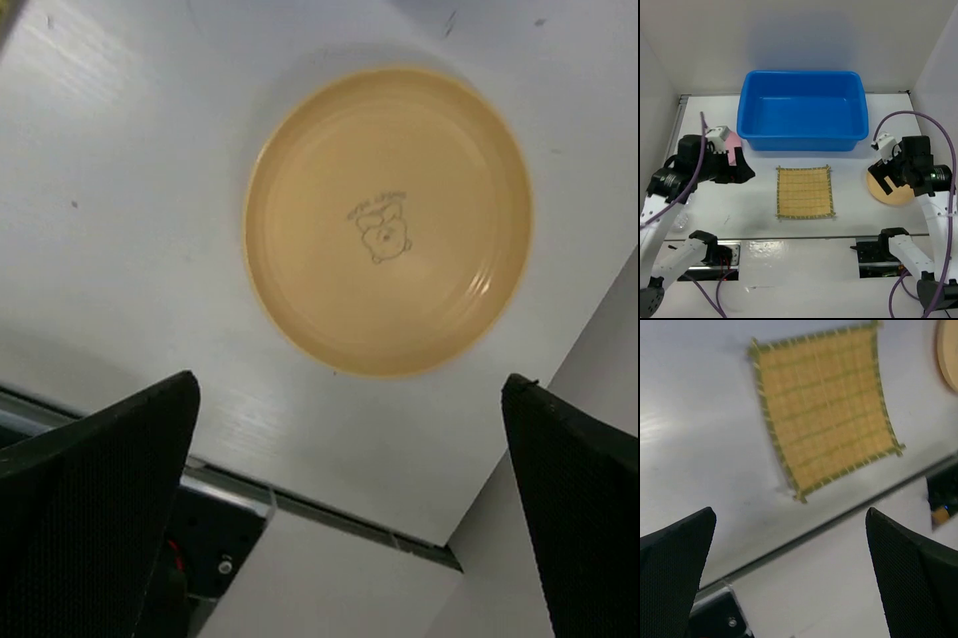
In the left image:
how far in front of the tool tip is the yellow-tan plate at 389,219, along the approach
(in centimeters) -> Along where the gripper points, the separation between its tips and the yellow-tan plate at 389,219 is 19.3 centimeters.
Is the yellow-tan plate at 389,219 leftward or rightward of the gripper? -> To line up with the yellow-tan plate at 389,219, the gripper must shift right.
